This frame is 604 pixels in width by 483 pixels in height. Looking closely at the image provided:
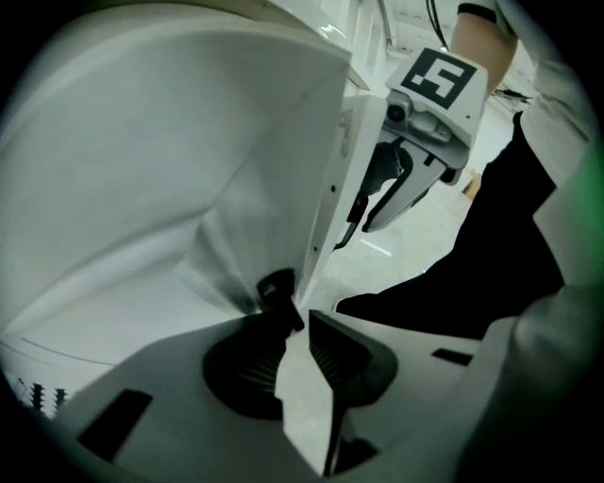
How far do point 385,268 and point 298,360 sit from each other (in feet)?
2.206

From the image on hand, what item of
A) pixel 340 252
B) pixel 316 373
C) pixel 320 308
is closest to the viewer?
pixel 316 373

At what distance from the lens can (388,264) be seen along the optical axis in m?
0.784

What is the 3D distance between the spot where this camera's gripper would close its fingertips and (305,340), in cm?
53.8

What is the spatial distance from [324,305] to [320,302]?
2.2 centimetres

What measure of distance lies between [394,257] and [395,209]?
2.890ft

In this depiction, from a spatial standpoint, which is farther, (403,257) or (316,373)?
(403,257)

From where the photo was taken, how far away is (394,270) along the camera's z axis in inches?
30.19

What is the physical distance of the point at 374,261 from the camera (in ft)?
2.576

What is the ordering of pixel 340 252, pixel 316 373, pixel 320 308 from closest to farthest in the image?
pixel 316 373
pixel 320 308
pixel 340 252

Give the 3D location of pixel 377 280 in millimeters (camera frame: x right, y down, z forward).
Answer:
(429, 219, 719)

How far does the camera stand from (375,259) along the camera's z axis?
79.2 cm

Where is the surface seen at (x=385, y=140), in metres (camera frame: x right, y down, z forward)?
(0.085, -0.102, 0.113)

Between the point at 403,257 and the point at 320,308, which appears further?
the point at 403,257

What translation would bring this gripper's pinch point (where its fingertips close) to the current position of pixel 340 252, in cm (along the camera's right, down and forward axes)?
(21.9, 1.0, 68.8)

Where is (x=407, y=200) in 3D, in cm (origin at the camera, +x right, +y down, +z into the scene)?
(9.7, -3.7, 10.9)

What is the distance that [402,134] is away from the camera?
10.1 cm

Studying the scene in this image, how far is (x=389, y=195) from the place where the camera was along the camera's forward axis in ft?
0.390

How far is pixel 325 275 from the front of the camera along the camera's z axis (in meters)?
0.701

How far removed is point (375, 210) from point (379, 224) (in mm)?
15

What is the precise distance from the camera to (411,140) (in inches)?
3.85

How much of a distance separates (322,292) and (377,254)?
1.436ft

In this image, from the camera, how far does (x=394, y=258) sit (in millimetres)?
809

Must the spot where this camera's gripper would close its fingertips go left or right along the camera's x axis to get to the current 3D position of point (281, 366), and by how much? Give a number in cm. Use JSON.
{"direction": "left", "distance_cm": 8.0}

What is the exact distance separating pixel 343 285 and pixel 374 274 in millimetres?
207
